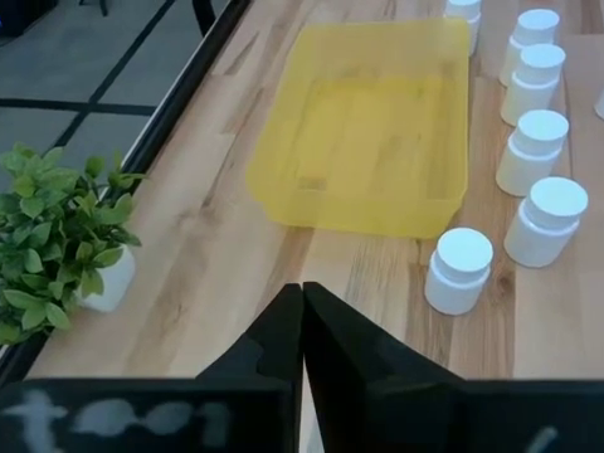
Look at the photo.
The surface at 409,317 is at a depth of 34 centimeters.
The distance between the lens and the surface at 106,44 is 224 centimeters.
In the depth comparison of the surface at 531,368 and the surface at 43,117, the closer one is the surface at 531,368.
The distance separating the surface at 409,317 and the surface at 106,44 is roughly 251 centimeters.
Measured from the camera, the surface at 490,235 is 37 centimeters away.
Measured from the camera, the surface at 108,37 is 230 centimeters away.
From the viewpoint of this photo, the surface at 456,243 is 29 centimeters away.
The direct distance between the surface at 456,243 and the surface at 43,117 works out to 223 centimeters.
